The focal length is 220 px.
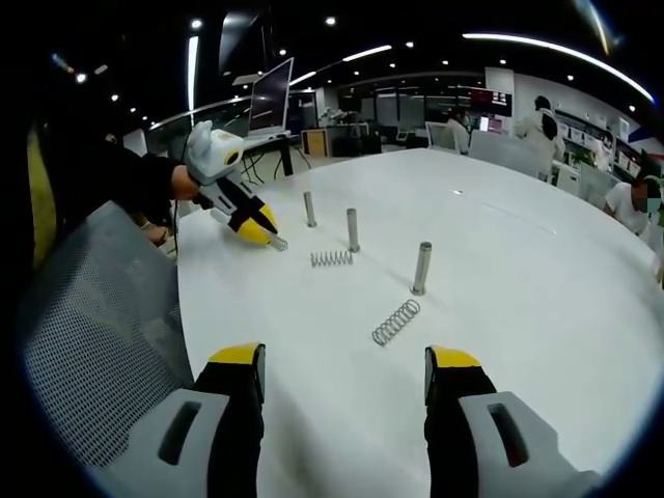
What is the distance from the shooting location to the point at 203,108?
3889mm

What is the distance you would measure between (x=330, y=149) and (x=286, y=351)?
16.426ft

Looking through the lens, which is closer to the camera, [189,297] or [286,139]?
[189,297]

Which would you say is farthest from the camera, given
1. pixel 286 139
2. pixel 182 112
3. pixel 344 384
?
pixel 182 112

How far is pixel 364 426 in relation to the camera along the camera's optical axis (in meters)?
0.12

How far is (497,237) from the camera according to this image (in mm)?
298

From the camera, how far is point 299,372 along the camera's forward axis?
0.521 feet

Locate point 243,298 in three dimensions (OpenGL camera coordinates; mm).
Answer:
(-114, -52, -237)

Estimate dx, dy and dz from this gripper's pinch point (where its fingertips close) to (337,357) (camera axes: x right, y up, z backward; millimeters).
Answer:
(-6, -25, -45)

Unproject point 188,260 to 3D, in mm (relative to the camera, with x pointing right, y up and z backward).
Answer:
(-264, -12, -314)

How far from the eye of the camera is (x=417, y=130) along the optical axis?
403.6cm

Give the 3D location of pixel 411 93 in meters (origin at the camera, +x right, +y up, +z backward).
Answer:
(1.675, 3.792, -3.993)

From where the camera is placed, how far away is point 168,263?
0.30m

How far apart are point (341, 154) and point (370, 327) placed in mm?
4999

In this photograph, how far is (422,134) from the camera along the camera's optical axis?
3.86 m

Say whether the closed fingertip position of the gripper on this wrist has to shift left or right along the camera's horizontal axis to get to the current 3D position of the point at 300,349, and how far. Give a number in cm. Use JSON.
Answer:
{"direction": "left", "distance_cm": 3.9}

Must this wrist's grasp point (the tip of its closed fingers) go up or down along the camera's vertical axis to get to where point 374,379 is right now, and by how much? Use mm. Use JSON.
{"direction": "down", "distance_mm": 36}

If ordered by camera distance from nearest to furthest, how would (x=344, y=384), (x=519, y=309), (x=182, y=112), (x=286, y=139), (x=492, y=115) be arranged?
(x=344, y=384)
(x=519, y=309)
(x=286, y=139)
(x=492, y=115)
(x=182, y=112)

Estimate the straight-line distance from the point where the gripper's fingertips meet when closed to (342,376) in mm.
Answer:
46

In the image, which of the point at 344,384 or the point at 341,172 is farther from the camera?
the point at 341,172

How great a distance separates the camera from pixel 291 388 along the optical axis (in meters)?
0.15

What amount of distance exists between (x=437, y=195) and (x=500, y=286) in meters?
0.30

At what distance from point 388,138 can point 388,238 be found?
520.4 centimetres

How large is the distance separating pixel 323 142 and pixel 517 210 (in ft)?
15.86

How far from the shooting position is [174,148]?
157.93 inches

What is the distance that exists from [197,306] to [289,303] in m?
0.12

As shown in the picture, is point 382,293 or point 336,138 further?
point 336,138
